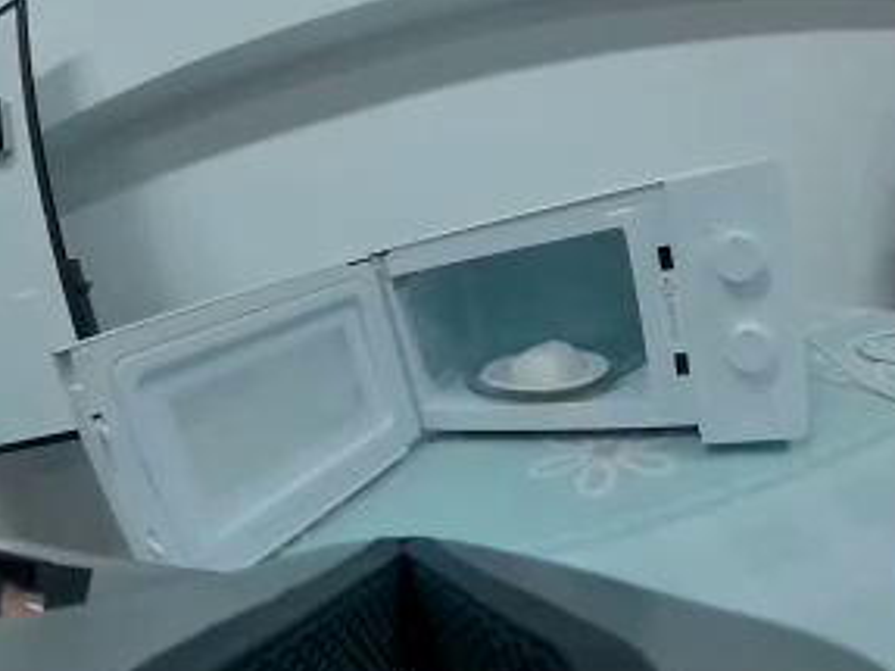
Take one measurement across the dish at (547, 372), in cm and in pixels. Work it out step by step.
Actual size ≈ 15.3 cm
Edge pixels: (481, 368), (606, 368)
Apparent size = 606 - 481 = 125 px
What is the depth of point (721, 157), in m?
0.90
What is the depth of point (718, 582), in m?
0.25
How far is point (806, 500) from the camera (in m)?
0.28
